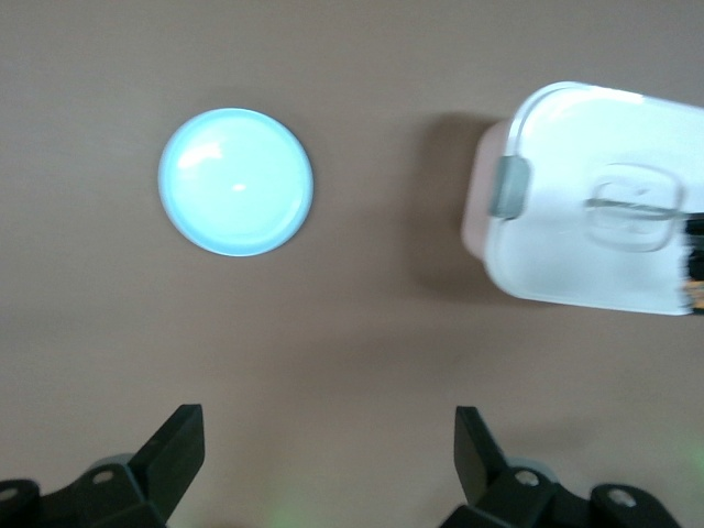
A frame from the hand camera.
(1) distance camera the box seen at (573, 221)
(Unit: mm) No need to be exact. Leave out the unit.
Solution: 475
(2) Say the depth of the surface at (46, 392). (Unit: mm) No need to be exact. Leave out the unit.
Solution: 579
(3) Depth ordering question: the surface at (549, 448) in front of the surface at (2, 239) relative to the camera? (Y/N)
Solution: N
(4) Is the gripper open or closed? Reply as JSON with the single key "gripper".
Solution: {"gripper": "open"}
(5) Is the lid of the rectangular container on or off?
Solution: On
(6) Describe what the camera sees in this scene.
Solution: A plain, greyish-brown surface holds a round, pale blue object on the left and a rounded rectangular container with a whitish lid on the right, partly cut off by the edge of the photo. Two black gripper fingers reach in from the bottom, and a small dark object shows at the right edge.
